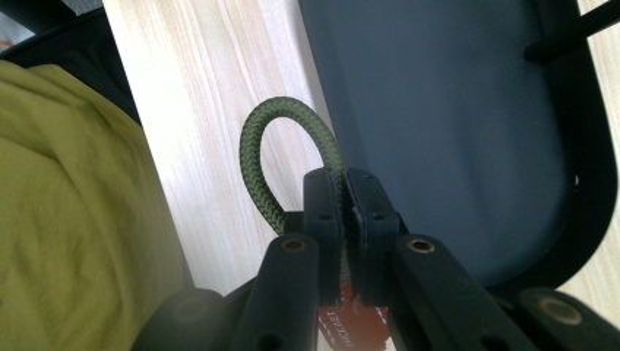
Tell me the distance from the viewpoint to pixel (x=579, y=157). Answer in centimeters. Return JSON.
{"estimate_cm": 20.6}
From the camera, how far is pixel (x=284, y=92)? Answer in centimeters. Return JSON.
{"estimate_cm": 22.4}
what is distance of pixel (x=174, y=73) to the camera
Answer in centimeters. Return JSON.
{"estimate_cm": 22.7}
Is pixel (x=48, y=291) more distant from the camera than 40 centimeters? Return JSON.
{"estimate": false}
